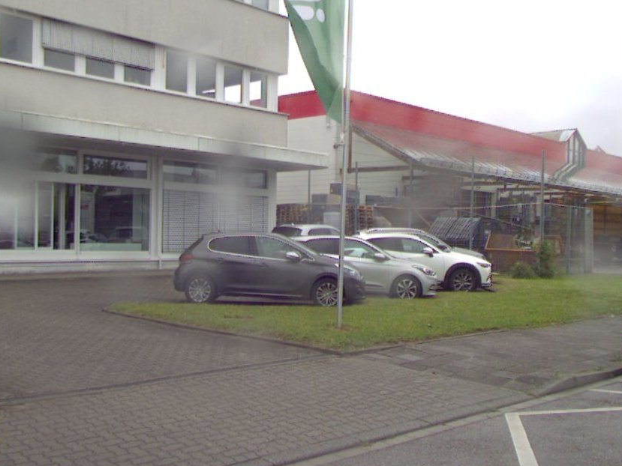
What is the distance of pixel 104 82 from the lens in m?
22.3

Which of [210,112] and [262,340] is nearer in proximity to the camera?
[262,340]

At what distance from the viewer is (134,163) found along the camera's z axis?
24025 millimetres

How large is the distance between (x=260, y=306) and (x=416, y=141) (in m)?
34.7

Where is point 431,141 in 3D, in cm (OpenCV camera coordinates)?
(740, -556, 4810)

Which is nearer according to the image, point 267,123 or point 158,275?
point 158,275

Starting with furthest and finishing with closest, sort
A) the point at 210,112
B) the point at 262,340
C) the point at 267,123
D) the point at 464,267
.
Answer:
the point at 267,123
the point at 210,112
the point at 464,267
the point at 262,340

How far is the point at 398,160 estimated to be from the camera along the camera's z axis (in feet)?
145

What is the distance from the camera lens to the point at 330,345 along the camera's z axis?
32.2 feet

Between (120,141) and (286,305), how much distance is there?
9002mm

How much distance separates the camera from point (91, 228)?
2374 cm

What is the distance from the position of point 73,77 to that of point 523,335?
15.2 meters

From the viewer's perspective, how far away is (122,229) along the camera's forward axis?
25.8m

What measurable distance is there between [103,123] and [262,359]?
13.1 m

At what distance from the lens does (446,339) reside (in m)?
11.0

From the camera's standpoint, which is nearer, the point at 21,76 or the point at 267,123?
the point at 21,76

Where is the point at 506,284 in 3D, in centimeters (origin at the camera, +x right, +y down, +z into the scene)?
(521, 133, 2092)

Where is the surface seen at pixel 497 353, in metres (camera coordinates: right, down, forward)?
(2.40, 1.52, 10.10)

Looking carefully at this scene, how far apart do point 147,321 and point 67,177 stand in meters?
11.2

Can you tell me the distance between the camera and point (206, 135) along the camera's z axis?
2543cm

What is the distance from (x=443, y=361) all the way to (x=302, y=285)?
18.2 ft

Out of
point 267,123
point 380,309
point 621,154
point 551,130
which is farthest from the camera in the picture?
point 621,154

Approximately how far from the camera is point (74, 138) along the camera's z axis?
65.2ft
